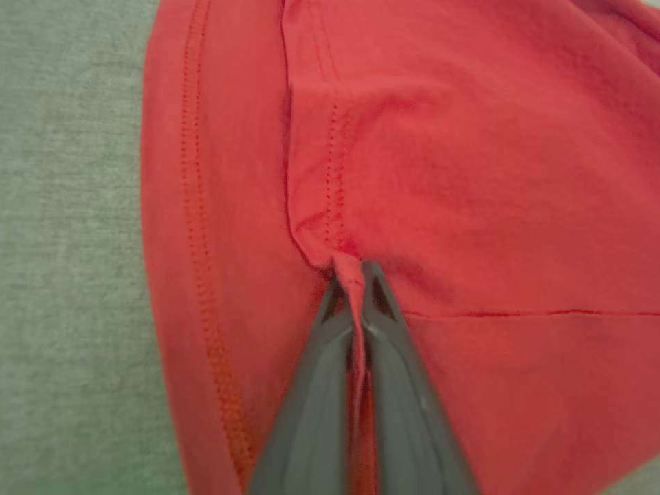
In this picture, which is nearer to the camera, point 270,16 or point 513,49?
point 270,16

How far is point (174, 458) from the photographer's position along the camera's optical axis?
3.29 inches

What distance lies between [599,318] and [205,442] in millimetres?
145

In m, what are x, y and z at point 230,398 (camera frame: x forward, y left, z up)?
(0.090, 0.027, -0.041)

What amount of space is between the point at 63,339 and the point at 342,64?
131mm

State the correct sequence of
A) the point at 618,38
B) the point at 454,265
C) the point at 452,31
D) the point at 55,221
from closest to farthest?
the point at 55,221 < the point at 454,265 < the point at 452,31 < the point at 618,38

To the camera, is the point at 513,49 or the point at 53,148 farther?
the point at 513,49

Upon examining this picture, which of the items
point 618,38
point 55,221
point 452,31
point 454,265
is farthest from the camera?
point 618,38

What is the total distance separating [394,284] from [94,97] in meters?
0.114

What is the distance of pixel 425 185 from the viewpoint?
0.125m

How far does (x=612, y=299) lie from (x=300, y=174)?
13.3 centimetres

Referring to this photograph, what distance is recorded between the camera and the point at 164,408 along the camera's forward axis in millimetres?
87

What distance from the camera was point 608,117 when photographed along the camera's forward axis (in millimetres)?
159

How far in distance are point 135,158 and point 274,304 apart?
62 millimetres

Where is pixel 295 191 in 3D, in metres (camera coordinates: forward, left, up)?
(0.114, 0.011, 0.019)

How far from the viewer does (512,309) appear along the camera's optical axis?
115 mm

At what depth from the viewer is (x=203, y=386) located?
0.294 ft

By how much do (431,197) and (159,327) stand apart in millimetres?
100

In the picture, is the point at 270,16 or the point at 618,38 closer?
the point at 270,16

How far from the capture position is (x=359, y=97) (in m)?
0.121

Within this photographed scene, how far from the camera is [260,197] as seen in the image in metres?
0.112

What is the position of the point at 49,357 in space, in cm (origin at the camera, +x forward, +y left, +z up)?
(8.3, 7.0, -2.8)

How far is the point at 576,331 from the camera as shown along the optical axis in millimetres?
118
